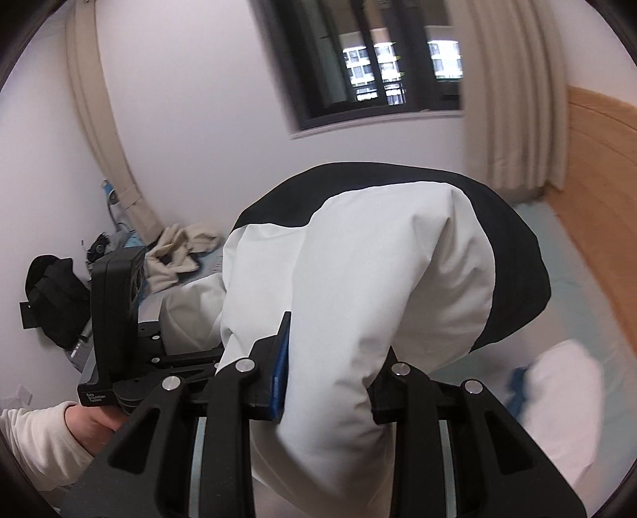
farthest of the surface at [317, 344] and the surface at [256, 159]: The surface at [256, 159]
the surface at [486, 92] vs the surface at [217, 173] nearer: The surface at [486, 92]
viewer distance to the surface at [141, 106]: 78 centimeters
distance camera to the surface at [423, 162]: 81 centimeters
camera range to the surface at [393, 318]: 7 centimeters
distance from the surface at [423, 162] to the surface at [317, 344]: 91 centimeters
